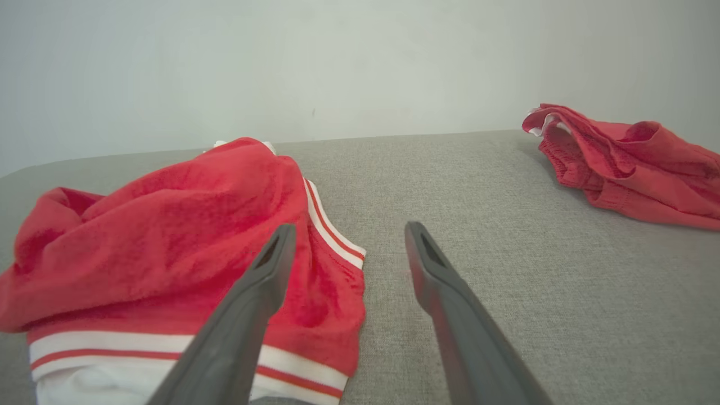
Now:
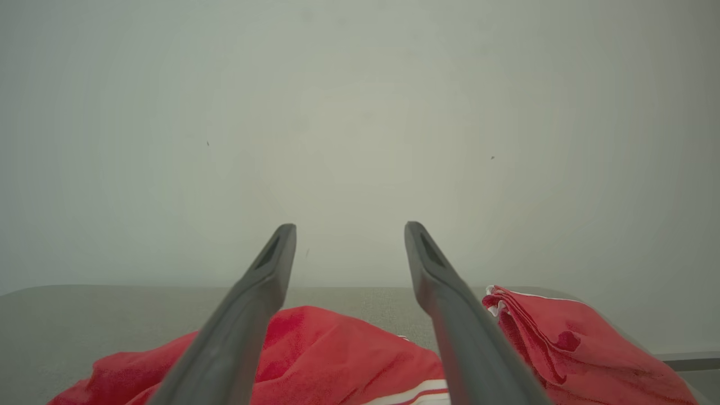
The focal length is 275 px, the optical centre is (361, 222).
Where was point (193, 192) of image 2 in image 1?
[170, 40]
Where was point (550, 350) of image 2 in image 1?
[613, 148]
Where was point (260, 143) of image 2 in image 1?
out of view
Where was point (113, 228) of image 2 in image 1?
[95, 98]
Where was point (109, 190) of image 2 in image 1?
[78, 51]
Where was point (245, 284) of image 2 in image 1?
on the gripper
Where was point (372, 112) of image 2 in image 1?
out of view
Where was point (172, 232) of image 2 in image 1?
[159, 95]
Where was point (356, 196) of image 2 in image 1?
[366, 27]
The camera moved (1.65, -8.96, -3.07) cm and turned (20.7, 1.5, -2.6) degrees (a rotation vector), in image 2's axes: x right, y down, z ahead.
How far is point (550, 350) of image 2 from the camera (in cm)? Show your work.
In image 1: (613, 148)
Lens distortion: too large to triangulate
Depth by eye ~ 25.1 cm
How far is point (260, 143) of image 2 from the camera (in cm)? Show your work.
In image 1: out of view, so can't triangulate
Depth by eye ~ 55.6 cm
